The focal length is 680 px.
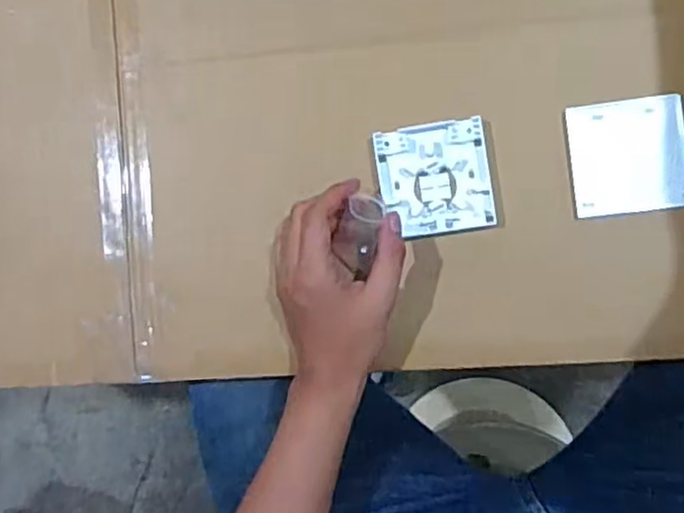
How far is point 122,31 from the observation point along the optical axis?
0.58 meters

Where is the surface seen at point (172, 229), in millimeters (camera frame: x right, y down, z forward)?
(-147, -24, 589)

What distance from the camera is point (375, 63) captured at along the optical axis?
0.58 metres

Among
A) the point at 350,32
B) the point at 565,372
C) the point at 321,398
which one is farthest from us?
the point at 565,372

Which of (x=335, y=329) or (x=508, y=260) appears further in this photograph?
(x=508, y=260)

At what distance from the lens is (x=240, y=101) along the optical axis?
0.58 meters

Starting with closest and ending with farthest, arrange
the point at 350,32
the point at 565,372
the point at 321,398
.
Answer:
the point at 321,398, the point at 350,32, the point at 565,372

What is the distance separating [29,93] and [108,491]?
3.350 ft

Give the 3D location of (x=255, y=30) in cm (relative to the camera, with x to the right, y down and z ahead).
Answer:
(-7.3, -19.0, 56.7)

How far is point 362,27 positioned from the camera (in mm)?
569

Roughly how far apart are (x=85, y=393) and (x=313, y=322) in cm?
103.4

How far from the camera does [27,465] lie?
4.581 ft

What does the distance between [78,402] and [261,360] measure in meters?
0.94

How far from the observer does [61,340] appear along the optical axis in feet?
2.00

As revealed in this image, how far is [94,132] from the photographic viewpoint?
23.24 inches

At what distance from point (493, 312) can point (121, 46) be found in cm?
40.0

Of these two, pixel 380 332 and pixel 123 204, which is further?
pixel 123 204

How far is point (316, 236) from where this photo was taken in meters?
0.50

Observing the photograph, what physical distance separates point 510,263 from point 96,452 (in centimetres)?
109.6

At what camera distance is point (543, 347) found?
0.59 meters

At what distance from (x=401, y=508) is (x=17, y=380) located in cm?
36.1

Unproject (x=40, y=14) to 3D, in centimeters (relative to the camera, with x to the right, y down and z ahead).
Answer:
(-26.9, -21.6, 60.8)
